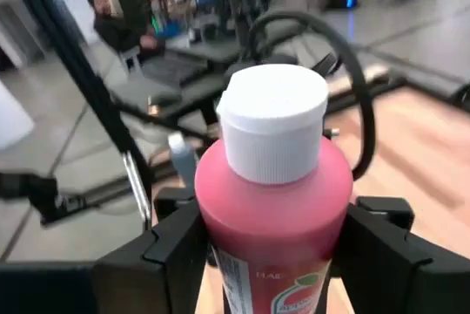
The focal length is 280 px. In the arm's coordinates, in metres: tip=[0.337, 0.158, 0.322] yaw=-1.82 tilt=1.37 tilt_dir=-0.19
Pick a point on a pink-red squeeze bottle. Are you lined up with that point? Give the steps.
Pink-red squeeze bottle: pixel (273, 174)
Where the gripper would land, going straight down: below the image
Offset right in the image ≈ 0.007 m
Offset up in the image ≈ -0.024 m (measured in the arm's xy plane; from this camera angle, the point appears above the landing spot)
Image right, in the arm's axes = (cos(yaw), sin(yaw)) = (cos(-1.82), sin(-1.82)) = (-0.247, -0.969)
Image up, in the arm's axes = (-sin(yaw), cos(yaw)) = (0.969, -0.247)
Move = offset right × image right + offset up × image up = 0.007 × (-0.247, -0.969) + (-0.024) × (0.969, -0.247) = (-0.025, -0.001) m
New position = tip + move = (0.337, 0.158) + (-0.025, -0.001) = (0.312, 0.157) m
Distance to move = √((-0.025)² + (-0.001)²) = 0.025 m
Lined up (within 0.02 m)? 0.025 ≥ 0.02, so no
